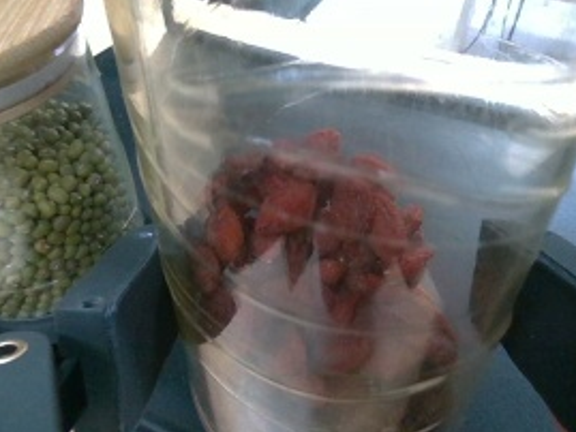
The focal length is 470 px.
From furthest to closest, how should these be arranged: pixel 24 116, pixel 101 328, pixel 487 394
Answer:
pixel 487 394 > pixel 24 116 > pixel 101 328

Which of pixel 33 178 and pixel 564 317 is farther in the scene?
pixel 33 178

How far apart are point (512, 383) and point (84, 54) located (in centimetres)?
14.5

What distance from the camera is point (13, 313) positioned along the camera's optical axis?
14.2cm

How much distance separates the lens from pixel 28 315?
0.463 ft

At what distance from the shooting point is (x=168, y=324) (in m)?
0.09

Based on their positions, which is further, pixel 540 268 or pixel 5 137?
pixel 5 137

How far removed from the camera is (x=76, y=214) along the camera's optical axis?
128mm

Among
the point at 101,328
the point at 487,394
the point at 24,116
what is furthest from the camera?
the point at 487,394

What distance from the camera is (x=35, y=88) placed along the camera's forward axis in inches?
4.07

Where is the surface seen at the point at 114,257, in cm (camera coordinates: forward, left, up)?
(8.2, 3.1, -0.7)

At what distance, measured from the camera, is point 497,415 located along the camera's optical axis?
0.410 feet

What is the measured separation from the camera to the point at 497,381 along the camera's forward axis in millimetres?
131

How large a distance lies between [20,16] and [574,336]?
0.412ft

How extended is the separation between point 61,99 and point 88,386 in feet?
0.24

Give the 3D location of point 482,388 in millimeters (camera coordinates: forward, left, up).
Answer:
(130, -55, -49)

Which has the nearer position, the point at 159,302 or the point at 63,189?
the point at 159,302

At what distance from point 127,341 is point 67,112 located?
0.225 ft

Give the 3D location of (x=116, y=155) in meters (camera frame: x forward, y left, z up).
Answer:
(0.140, 0.051, 0.018)

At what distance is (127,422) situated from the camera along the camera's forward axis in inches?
2.83

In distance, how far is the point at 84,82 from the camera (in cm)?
11.8

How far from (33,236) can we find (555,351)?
12.3 centimetres
